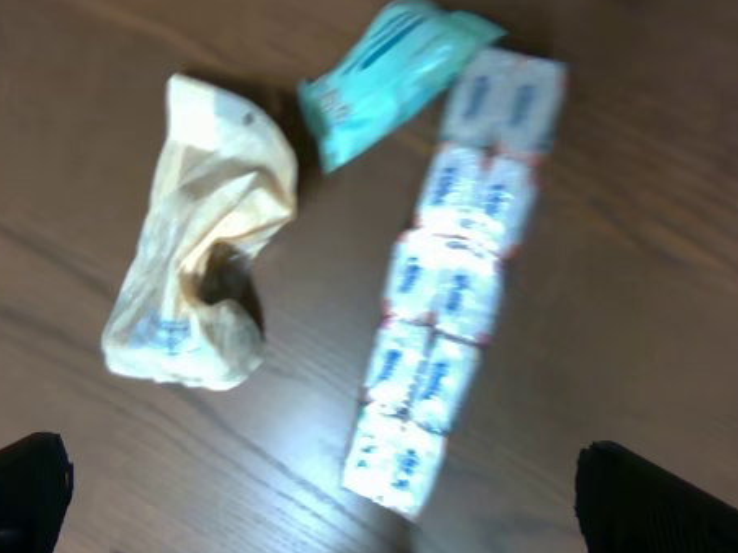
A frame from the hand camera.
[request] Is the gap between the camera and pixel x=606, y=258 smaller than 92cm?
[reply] yes
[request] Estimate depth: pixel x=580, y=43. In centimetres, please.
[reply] 36.6
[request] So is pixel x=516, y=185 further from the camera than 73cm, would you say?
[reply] no
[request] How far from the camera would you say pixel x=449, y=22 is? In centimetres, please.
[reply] 32.8
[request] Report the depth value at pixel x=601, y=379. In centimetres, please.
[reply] 37.0
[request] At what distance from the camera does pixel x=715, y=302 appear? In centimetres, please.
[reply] 36.3
